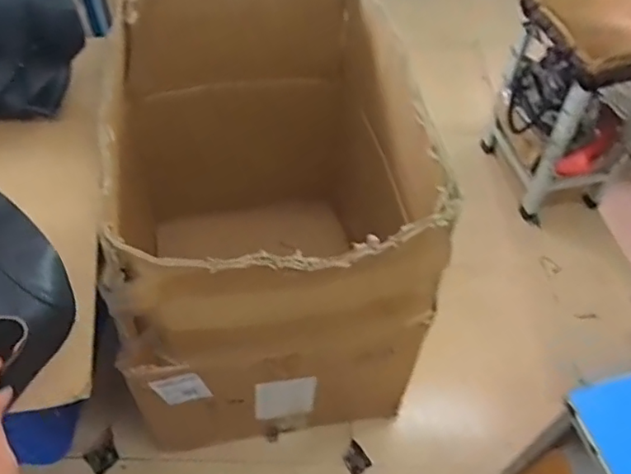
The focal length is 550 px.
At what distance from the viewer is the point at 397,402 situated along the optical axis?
109.0 cm

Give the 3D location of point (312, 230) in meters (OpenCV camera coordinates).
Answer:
(-0.009, -0.015, 1.391)

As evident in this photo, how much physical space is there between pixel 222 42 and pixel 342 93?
0.28 metres

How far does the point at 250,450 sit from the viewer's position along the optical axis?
1073 millimetres

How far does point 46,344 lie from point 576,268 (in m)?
1.29

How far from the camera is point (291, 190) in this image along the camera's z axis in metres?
1.37

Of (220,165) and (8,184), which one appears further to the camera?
(220,165)

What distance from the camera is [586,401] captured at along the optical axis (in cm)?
69.4

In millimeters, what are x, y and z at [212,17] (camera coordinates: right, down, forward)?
(-214, -450, 1157)

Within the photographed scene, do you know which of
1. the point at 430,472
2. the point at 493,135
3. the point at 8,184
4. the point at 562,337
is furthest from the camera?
the point at 493,135

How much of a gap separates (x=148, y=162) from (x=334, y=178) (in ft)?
1.49

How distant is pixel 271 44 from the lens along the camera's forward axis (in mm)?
1195

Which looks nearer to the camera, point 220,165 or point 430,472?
point 430,472

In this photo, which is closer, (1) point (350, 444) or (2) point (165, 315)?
(2) point (165, 315)

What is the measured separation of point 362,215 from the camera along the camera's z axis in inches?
52.19

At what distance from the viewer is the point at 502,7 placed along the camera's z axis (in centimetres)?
191.5

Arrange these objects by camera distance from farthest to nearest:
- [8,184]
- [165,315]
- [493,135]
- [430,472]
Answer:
[493,135] > [430,472] > [8,184] > [165,315]

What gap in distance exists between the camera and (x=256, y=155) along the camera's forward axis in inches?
53.35

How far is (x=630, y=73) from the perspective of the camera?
1.14m

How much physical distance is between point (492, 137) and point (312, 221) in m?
0.59

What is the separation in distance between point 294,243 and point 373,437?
527 mm

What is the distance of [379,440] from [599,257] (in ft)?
2.47

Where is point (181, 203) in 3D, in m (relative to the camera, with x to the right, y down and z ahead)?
(-0.341, -0.084, 1.388)
